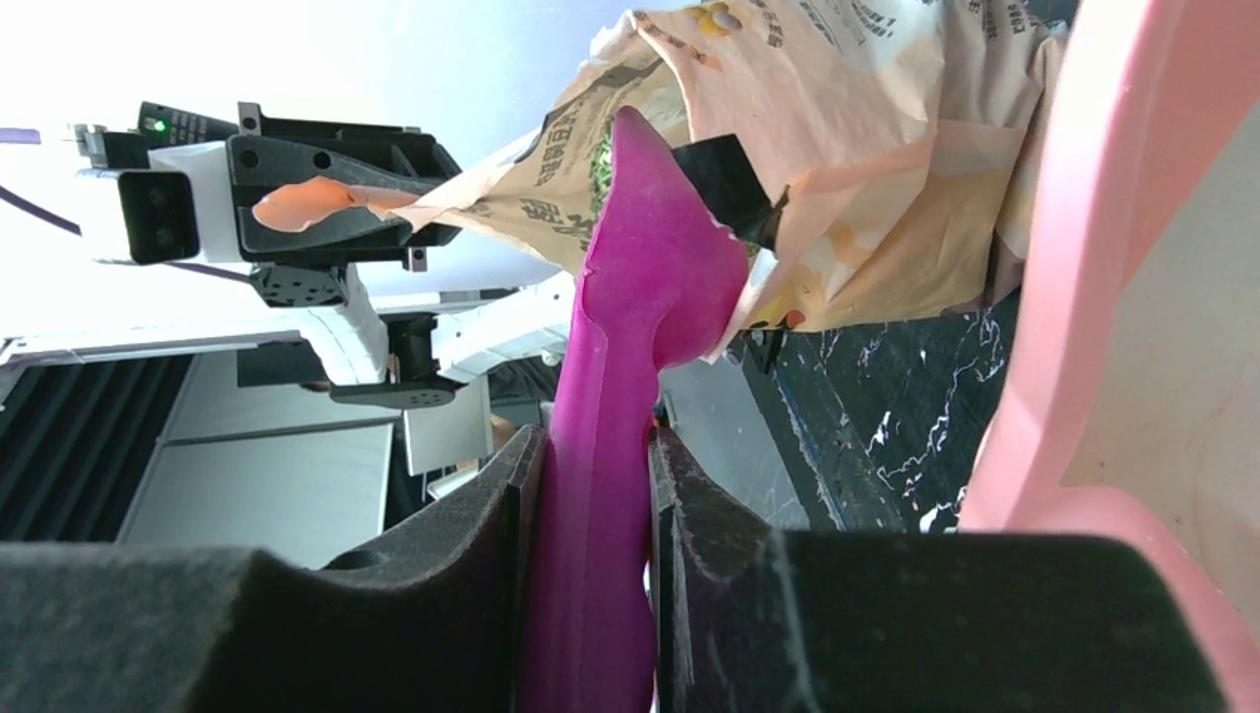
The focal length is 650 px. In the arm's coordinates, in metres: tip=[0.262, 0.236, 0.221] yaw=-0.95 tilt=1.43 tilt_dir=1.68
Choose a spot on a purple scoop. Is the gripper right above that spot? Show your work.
Purple scoop: at (663, 275)
Where the gripper would land: (1134, 394)
Offset right in the picture ≈ -0.027 m
Offset up in the picture ≈ 0.031 m
Picture right, in the arm's axes = (cos(yaw), sin(yaw)) = (cos(-0.95), sin(-0.95)) = (0.582, -0.813)
Picture up, in the arm's axes = (-sin(yaw), cos(yaw)) = (0.813, 0.582)
Move = offset right × picture right + offset up × picture up = -0.027 × (0.582, -0.813) + 0.031 × (0.813, 0.582) = (0.009, 0.040) m
Target = tip + move = (0.262, 0.236) + (0.009, 0.040) = (0.271, 0.276) m
Length of the move = √(0.009² + 0.040²) = 0.041 m
Lined up (within 0.02 m)? 0.041 ≥ 0.02, so no
